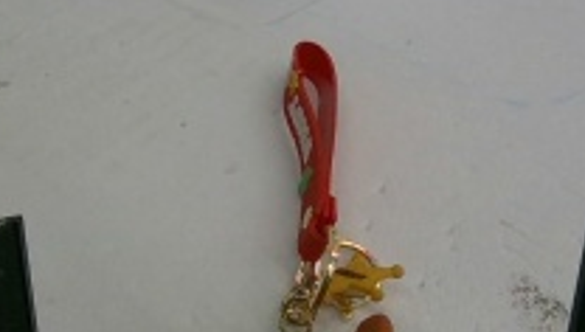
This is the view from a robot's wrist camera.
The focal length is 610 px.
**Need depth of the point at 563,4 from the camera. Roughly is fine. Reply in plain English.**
The distance between the camera and the point at 563,4 comes out to 0.33 m.

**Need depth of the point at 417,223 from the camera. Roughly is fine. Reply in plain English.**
The distance between the camera and the point at 417,223 comes out to 0.22 m.

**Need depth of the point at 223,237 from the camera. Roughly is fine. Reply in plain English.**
The distance between the camera and the point at 223,237 comes out to 0.20 m.

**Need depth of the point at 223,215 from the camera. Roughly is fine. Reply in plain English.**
The distance between the camera and the point at 223,215 comes out to 0.21 m.

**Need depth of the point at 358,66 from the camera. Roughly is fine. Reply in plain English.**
The distance between the camera and the point at 358,66 comes out to 0.28 m.

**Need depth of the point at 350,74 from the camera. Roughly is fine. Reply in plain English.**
The distance between the camera and the point at 350,74 comes out to 0.27 m.

